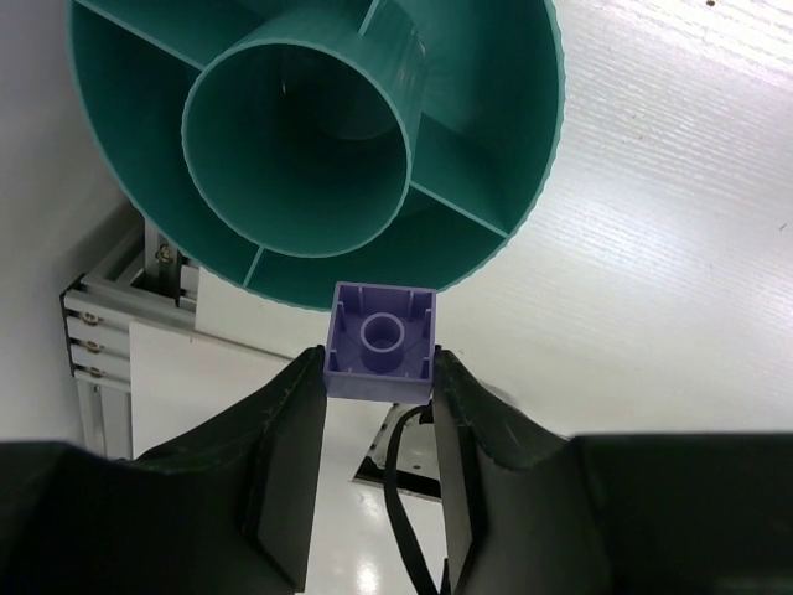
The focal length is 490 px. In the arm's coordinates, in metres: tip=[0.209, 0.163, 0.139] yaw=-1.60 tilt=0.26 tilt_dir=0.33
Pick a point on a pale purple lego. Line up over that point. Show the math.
Pale purple lego: at (381, 334)
Spot straight below the gripper: (379, 358)
Error right in the image: about 0.001 m
Error up in the image: about 0.006 m
Image right, in the arm's axes = (cos(yaw), sin(yaw)) = (cos(-1.60), sin(-1.60)) = (-0.029, -1.000)
Image up, in the arm's axes = (-sin(yaw), cos(yaw)) = (1.000, -0.029)
Move = error right * image right + error up * image up = 0.001 * (-0.029, -1.000) + 0.006 * (1.000, -0.029) = (0.006, -0.001) m
Target = tip + move = (0.209, 0.163) + (0.006, -0.001) = (0.215, 0.162) m
Length of the move = sqrt(0.006^2 + (-0.001)^2) = 0.006 m
Lined up before the move (within 0.02 m)? 0.006 < 0.02, so yes
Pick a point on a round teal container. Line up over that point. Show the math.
Round teal container: at (310, 143)
Spot straight below the gripper: (379, 358)
Error right in the image: about -0.039 m
Error up in the image: about 0.036 m
Image right, in the arm's axes = (cos(yaw), sin(yaw)) = (cos(-1.60), sin(-1.60)) = (-0.029, -1.000)
Image up, in the arm's axes = (-sin(yaw), cos(yaw)) = (1.000, -0.029)
Move = error right * image right + error up * image up = -0.039 * (-0.029, -1.000) + 0.036 * (1.000, -0.029) = (0.037, 0.038) m
Target = tip + move = (0.209, 0.163) + (0.037, 0.038) = (0.246, 0.201) m
Length of the move = sqrt(0.037^2 + 0.038^2) = 0.053 m
Lined up before the move (within 0.02 m)? 0.053 >= 0.02, so no
